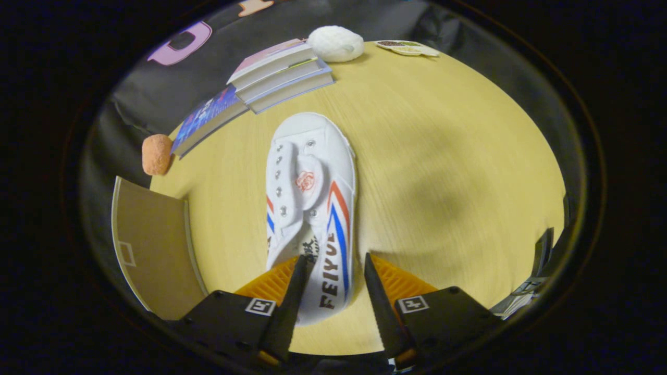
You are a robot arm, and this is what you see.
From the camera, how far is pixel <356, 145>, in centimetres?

Pixel <356, 145> sits about 19.3 cm away.

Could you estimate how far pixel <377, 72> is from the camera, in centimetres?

About 24.7 cm from the camera.

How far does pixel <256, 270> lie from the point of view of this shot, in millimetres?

Looks like 167 mm.

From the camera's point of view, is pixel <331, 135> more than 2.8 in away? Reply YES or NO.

YES

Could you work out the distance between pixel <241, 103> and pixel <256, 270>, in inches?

The distance is about 13.5 in.

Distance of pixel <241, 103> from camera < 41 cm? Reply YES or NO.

YES

